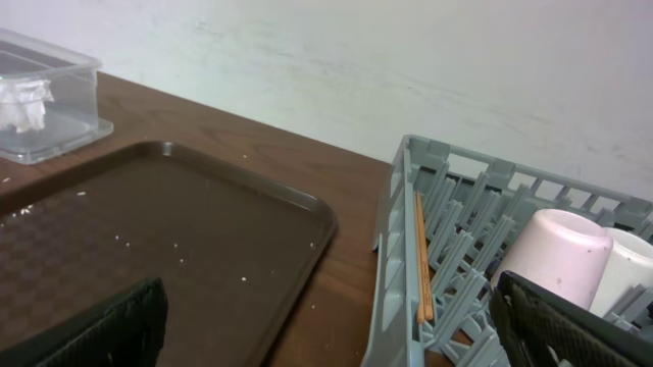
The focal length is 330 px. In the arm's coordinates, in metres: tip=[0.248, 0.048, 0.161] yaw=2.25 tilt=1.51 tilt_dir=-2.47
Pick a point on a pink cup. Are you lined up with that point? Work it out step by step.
Pink cup: at (558, 255)
Spot straight below the gripper: below the picture
Offset right in the picture ≈ 0.199 m
Offset up in the picture ≈ 0.135 m
Picture right, in the arm's axes = (cos(yaw), sin(yaw)) = (cos(2.25), sin(2.25)) = (-0.628, 0.778)
Picture up, in the arm's axes = (-sin(yaw), cos(yaw)) = (-0.778, -0.628)
Move = offset right × picture right + offset up × picture up = 0.199 × (-0.628, 0.778) + 0.135 × (-0.778, -0.628) = (-0.230, 0.070) m
Goal = tip + move = (0.248, 0.048) + (-0.230, 0.070) = (0.018, 0.118) m
Length of the move = √((-0.230)² + 0.070²) = 0.240 m
Lined up (within 0.02 m)? 0.240 ≥ 0.02, so no
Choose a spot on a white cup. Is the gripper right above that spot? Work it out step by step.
White cup: at (629, 269)
Spot straight below the gripper: below the picture
Offset right in the picture ≈ 0.292 m
Offset up in the picture ≈ 0.158 m
Picture right, in the arm's axes = (cos(yaw), sin(yaw)) = (cos(2.25), sin(2.25)) = (-0.628, 0.778)
Picture up, in the arm's axes = (-sin(yaw), cos(yaw)) = (-0.778, -0.628)
Move = offset right × picture right + offset up × picture up = 0.292 × (-0.628, 0.778) + 0.158 × (-0.778, -0.628) = (-0.306, 0.128) m
Goal = tip + move = (0.248, 0.048) + (-0.306, 0.128) = (-0.058, 0.176) m
Length of the move = √((-0.306)² + 0.128²) = 0.332 m
Lined up (within 0.02 m)? 0.332 ≥ 0.02, so no
